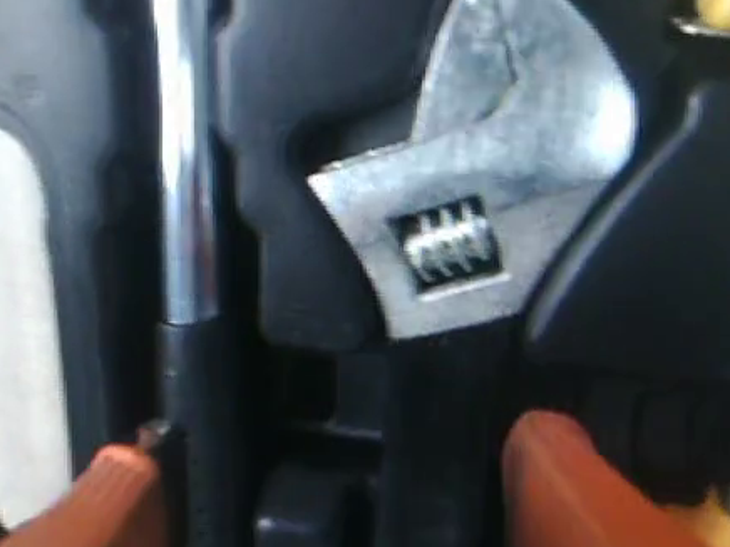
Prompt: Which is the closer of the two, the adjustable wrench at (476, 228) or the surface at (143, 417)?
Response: The closer one is the adjustable wrench at (476, 228).

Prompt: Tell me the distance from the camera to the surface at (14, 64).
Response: 5.3 inches or so.

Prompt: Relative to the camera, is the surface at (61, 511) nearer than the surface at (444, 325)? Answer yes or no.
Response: yes

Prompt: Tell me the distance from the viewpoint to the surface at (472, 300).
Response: Its depth is about 5.2 inches.

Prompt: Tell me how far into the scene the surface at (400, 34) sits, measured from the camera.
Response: Somewhere near 4.8 inches.

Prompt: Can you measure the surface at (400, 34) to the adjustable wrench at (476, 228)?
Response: The distance is about 1.2 inches.

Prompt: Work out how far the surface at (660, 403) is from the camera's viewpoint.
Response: About 5.5 inches from the camera.

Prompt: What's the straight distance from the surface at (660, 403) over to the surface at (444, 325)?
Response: Estimated: 1.5 inches.

